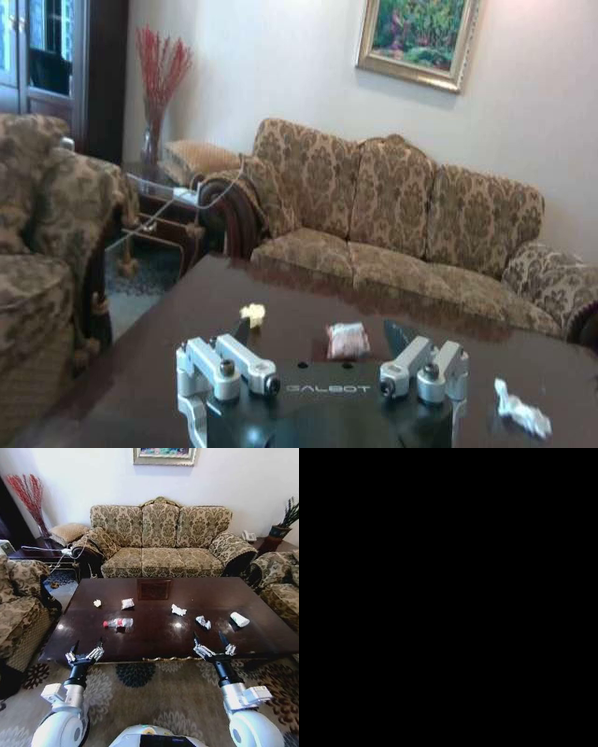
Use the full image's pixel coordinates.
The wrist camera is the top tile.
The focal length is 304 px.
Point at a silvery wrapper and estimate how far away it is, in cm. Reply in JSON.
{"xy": [346, 341], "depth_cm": 73.2}
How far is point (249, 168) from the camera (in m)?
1.71
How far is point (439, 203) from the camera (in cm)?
209.0
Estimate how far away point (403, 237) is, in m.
2.08
